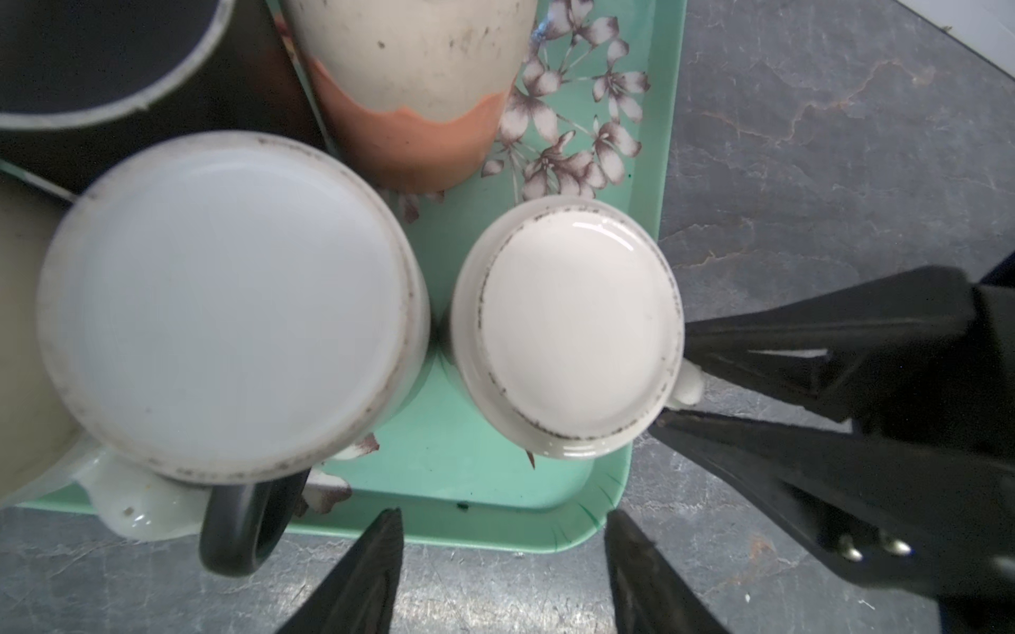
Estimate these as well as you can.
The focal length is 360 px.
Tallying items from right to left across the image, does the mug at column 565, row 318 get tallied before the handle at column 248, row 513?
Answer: yes
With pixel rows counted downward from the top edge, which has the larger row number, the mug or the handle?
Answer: the handle
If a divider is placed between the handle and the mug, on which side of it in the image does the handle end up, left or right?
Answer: left
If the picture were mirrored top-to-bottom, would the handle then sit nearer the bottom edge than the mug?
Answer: no
